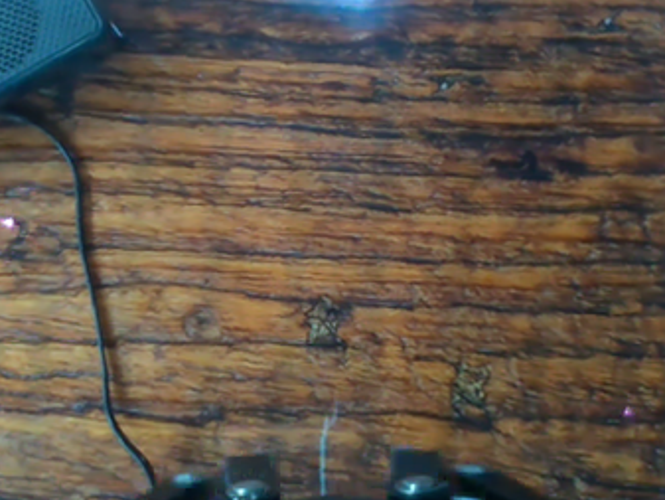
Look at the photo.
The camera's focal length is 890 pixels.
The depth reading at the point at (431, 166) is 431 millimetres.
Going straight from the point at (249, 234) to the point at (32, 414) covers 135 millimetres.
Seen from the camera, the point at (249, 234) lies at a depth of 434 millimetres.
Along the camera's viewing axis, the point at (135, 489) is 433 millimetres out.
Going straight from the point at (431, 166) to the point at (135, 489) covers 210 millimetres.
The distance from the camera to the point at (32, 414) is 436 millimetres.
